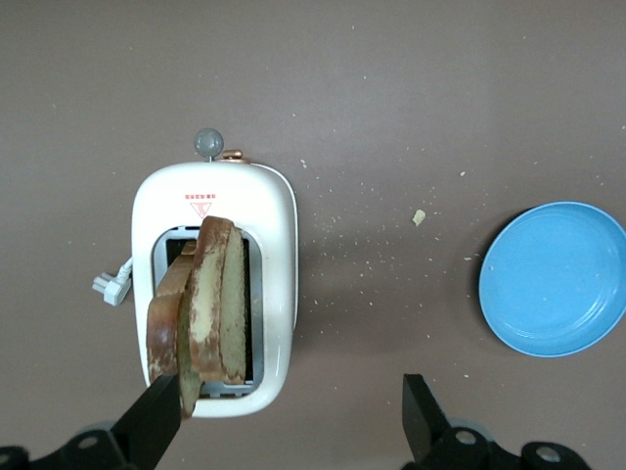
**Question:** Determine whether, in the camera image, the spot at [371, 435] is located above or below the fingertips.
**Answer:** below

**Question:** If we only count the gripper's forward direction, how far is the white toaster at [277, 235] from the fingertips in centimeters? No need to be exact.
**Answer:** 15

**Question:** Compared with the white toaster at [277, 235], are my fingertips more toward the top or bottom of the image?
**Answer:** bottom

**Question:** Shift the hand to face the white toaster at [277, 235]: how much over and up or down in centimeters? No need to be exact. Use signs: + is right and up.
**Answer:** -2, 5

